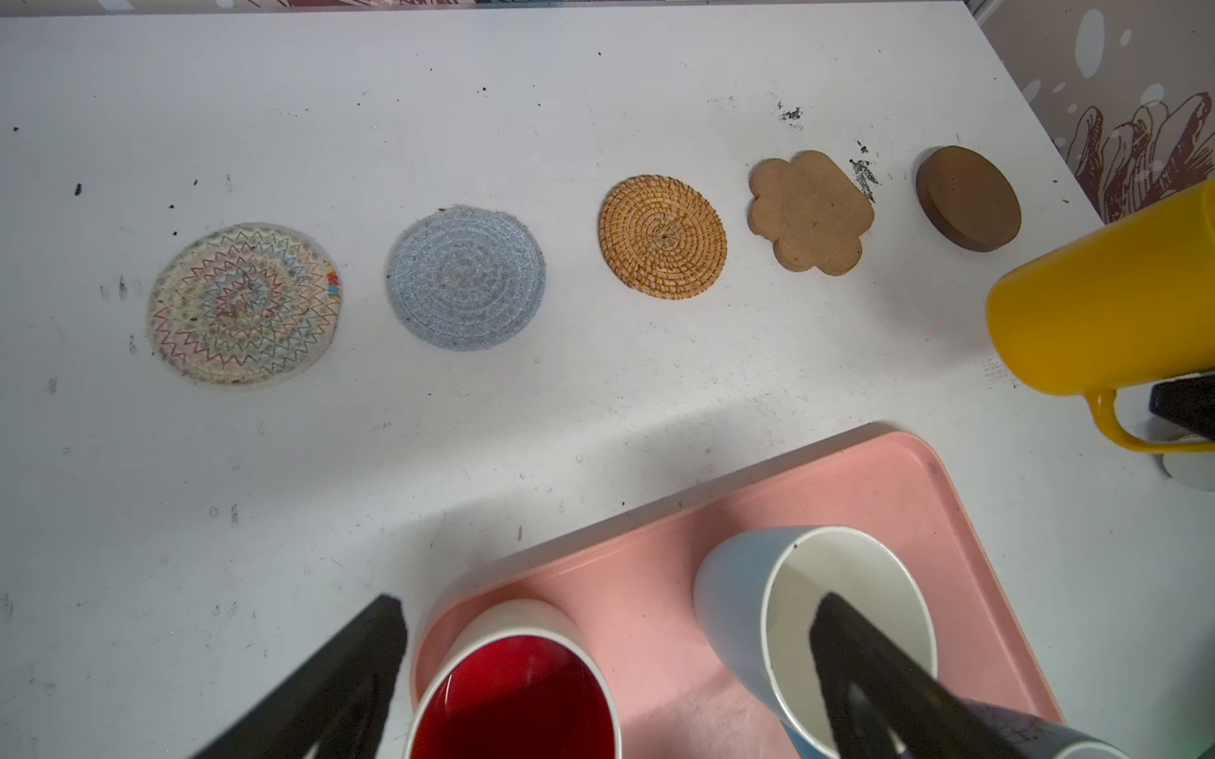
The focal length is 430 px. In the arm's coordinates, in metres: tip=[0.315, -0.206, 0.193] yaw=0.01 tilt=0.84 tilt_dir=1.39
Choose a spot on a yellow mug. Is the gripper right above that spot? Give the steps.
Yellow mug: at (1103, 314)
Spot straight below the gripper: (546, 566)
Offset right in the picture: about 0.271 m
Offset up in the picture: about 0.115 m
Picture right, in the arm's axes = (cos(yaw), sin(yaw)) = (cos(0.01), sin(0.01)) = (1.000, 0.010)
Picture up, in the arm's axes = (-sin(yaw), cos(yaw)) = (-0.010, 1.000)
Move = offset right * picture right + offset up * picture up = 0.271 * (1.000, 0.010) + 0.115 * (-0.010, 1.000) = (0.270, 0.118) m
New position = tip + move = (0.315, -0.206) + (0.270, 0.118) = (0.585, -0.088) m
Distance to move = sqrt(0.270^2 + 0.118^2) = 0.295 m
Lined up (within 0.02 m)? 0.295 >= 0.02, so no
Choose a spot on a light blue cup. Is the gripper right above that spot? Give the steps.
Light blue cup: at (766, 578)
Spot straight below the gripper: (546, 566)
Offset right in the picture: about 0.086 m
Offset up in the picture: about -0.001 m
Picture right, in the arm's axes = (cos(yaw), sin(yaw)) = (cos(0.01), sin(0.01)) = (1.000, 0.010)
Picture up, in the arm's axes = (-sin(yaw), cos(yaw)) = (-0.010, 1.000)
Move = offset right * picture right + offset up * picture up = 0.086 * (1.000, 0.010) + (-0.001) * (-0.010, 1.000) = (0.086, 0.000) m
New position = tip + move = (0.315, -0.206) + (0.086, 0.000) = (0.401, -0.206) m
Distance to move = sqrt(0.086^2 + 0.000^2) = 0.086 m
Lined up (within 0.02 m)? 0.086 >= 0.02, so no
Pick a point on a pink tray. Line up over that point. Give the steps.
Pink tray: at (879, 486)
Spot straight below the gripper: (546, 566)
Offset right in the picture: about 0.246 m
Offset up in the picture: about 0.048 m
Picture right, in the arm's axes = (cos(yaw), sin(yaw)) = (cos(0.01), sin(0.01)) = (1.000, 0.010)
Picture up, in the arm's axes = (-sin(yaw), cos(yaw)) = (-0.010, 1.000)
Move = offset right * picture right + offset up * picture up = 0.246 * (1.000, 0.010) + 0.048 * (-0.010, 1.000) = (0.246, 0.050) m
New position = tip + move = (0.315, -0.206) + (0.246, 0.050) = (0.561, -0.156) m
Distance to move = sqrt(0.246^2 + 0.050^2) = 0.251 m
Already lined up (within 0.02 m)? 0.251 >= 0.02, so no
